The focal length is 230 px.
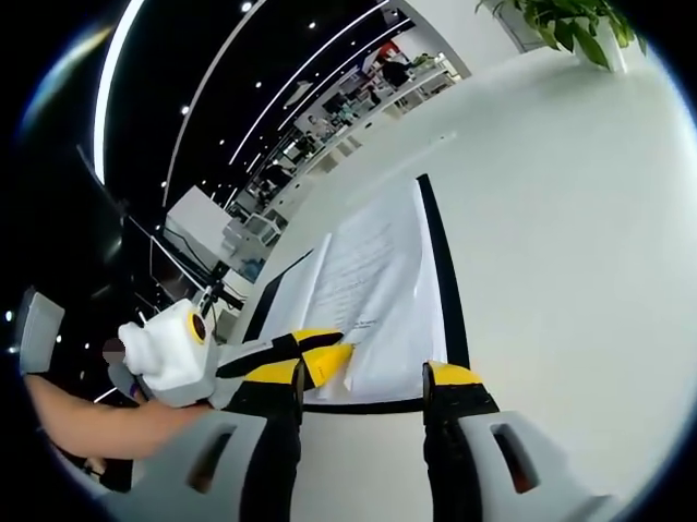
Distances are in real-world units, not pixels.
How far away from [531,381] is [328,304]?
0.749 feet

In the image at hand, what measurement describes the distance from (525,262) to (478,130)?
0.962 feet

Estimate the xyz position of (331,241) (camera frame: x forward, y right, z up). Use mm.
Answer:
(402, -31, 34)

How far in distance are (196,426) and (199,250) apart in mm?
4856

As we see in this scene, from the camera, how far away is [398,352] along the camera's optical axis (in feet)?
0.51

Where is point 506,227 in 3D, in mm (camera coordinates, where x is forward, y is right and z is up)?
(161, 134, 30)

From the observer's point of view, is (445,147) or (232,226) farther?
(232,226)

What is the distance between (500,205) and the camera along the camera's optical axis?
7.10 inches

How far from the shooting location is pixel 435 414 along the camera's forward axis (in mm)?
64

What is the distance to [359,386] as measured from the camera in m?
0.16

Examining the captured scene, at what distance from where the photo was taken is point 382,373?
0.16 meters

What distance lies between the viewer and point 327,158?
302.7 centimetres

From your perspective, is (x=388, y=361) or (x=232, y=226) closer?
(x=388, y=361)

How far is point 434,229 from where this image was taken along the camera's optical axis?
23.0cm

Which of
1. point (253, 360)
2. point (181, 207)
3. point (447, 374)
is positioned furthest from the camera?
point (181, 207)

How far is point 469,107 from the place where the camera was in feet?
1.28

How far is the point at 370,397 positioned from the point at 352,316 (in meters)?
0.09
